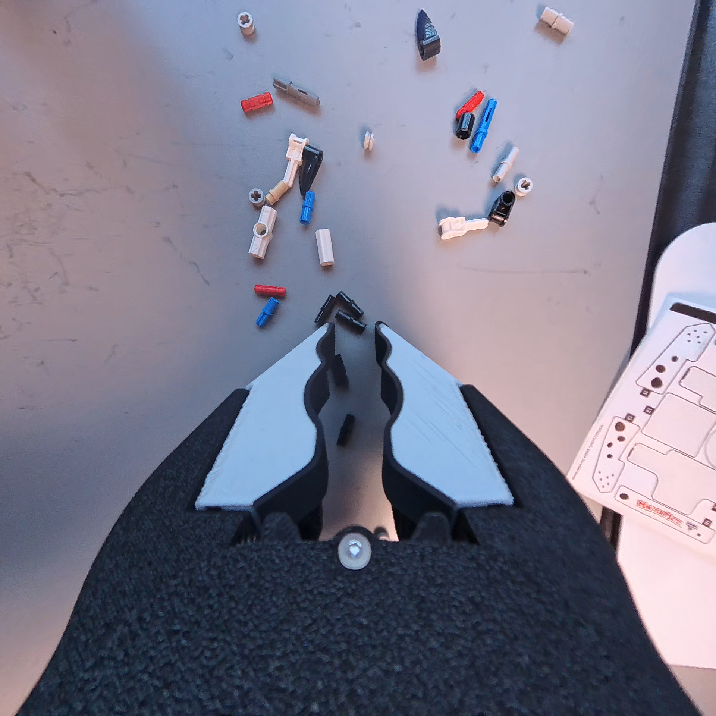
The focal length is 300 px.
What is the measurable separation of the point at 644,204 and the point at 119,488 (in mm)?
308

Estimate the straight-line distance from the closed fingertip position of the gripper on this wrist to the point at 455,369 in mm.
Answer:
55

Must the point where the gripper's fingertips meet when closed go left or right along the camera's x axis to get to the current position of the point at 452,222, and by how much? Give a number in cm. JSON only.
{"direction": "right", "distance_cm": 4.7}

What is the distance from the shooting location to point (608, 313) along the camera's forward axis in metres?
0.154

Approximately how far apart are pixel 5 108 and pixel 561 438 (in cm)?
32.9

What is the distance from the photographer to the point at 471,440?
0.077m

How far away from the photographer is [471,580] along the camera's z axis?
4.8cm

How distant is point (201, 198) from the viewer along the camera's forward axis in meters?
0.153

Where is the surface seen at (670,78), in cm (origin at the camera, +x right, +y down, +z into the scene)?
(15.6, -13.9, 15.0)

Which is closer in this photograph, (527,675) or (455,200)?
(527,675)

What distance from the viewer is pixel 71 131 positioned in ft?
0.497

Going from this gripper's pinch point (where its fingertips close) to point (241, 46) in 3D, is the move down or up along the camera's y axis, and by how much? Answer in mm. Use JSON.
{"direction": "up", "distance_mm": 141}

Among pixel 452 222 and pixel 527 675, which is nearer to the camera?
pixel 527 675

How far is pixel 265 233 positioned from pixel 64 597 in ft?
0.722

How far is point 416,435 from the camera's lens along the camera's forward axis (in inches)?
3.10

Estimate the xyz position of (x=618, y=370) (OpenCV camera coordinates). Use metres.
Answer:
(0.135, 0.006, 0.155)

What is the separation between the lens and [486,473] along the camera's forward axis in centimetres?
6.9

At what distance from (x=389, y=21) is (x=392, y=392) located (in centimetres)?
18.5

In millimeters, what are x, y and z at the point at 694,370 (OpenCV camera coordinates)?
(161, 6, 144)

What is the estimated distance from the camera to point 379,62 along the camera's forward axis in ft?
0.492

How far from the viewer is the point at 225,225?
154 millimetres

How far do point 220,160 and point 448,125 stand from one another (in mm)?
116

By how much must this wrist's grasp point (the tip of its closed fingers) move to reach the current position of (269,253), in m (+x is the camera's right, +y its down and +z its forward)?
(-0.046, -0.039, 0.001)

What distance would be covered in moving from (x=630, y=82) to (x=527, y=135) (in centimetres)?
5.7

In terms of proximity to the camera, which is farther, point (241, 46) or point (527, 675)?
point (241, 46)
